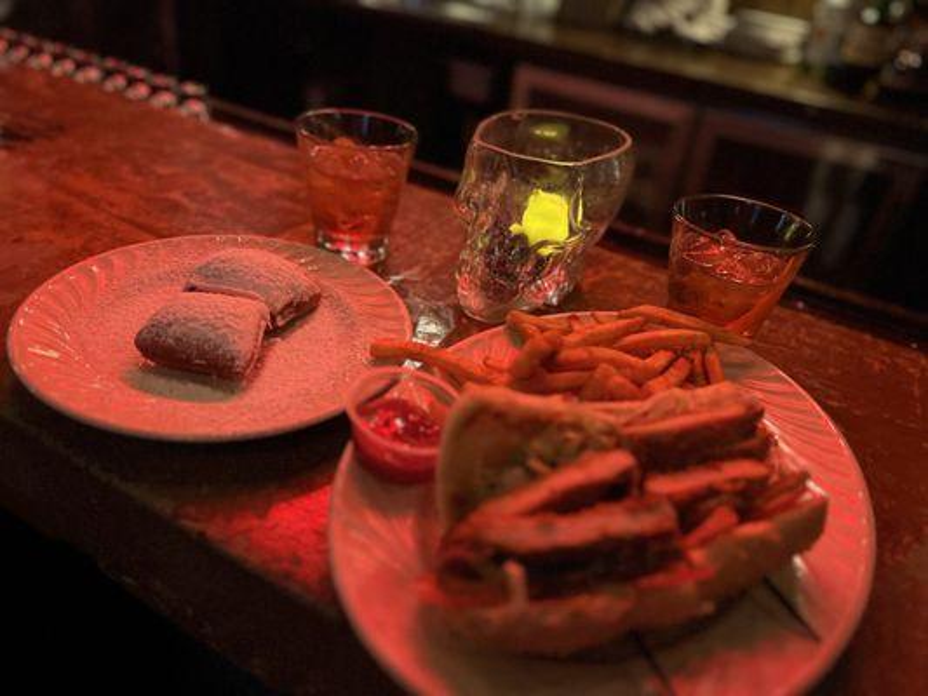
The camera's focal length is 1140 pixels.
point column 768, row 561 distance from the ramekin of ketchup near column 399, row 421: 17.6 cm
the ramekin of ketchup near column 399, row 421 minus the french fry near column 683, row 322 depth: -9.4 cm
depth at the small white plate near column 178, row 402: 56.3 cm
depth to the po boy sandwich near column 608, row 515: 46.4 cm
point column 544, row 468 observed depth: 48.9 cm
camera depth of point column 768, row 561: 48.2 cm
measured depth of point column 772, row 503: 50.2 cm
